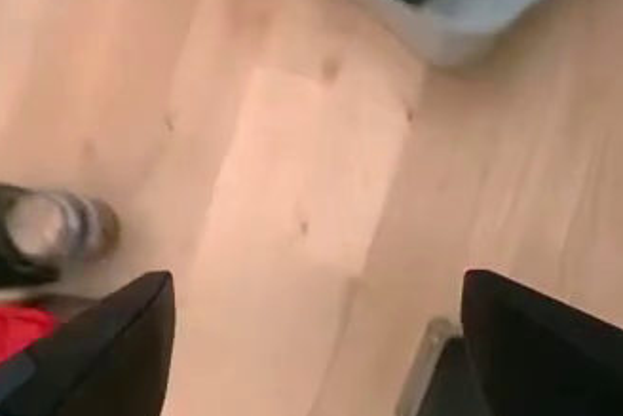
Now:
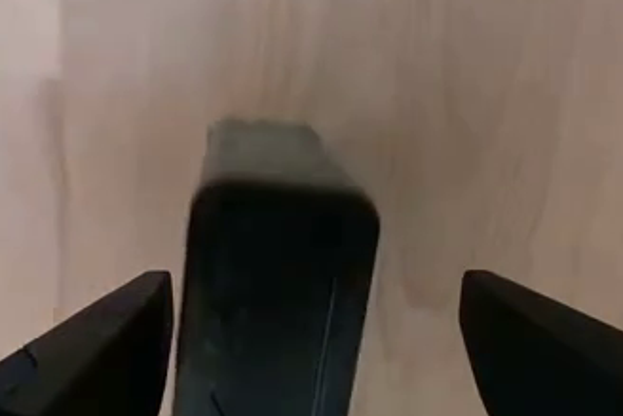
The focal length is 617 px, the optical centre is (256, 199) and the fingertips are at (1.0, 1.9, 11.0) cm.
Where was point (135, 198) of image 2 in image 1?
[379, 347]
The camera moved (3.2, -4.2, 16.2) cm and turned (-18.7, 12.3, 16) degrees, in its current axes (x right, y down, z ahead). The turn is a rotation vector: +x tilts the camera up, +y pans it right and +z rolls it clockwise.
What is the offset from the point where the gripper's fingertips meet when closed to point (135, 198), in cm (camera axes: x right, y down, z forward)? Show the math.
Same point in image 1: (379, 347)
Lens distortion: small
With the camera's turn undone = (379, 347) rotated by (18.7, -12.3, -16) degrees = (251, 124)
Disparity in x = 251 − 135 = 116 px
Pixels from centre = 251 − 256 = -5 px
Depth = (focal length × move right − pixels from centre × move ahead) / disparity = (617 × 3.2 − (-5) × 16.2) / 116 = (1974.4 − (-81)) / 116 = 2055.4 / 116 = 17.7 cm
Right of the camera = (x − centre x) × depth / focal length = (135 − 256) × 17.7 / 617 = -3.5 cm
Down from the camera = (y − centre y) × depth / focal length = (198 − 199) × 17.7 / 617 = 0.0 cm
Offset = (right, down, depth) − fingertips = (-3.5, 0.0, 17.7) − (1.0, 1.9, 11.0) = (-4.5, -1.9, 6.7) cm
If I closed now, would that point be between the fingertips? no
